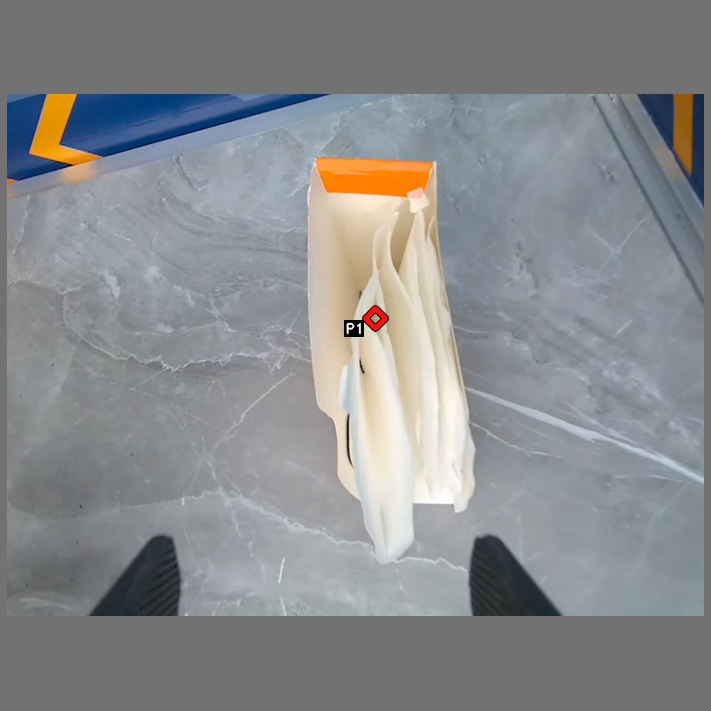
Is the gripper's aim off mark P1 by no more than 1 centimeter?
No

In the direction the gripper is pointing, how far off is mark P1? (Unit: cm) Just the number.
11.2

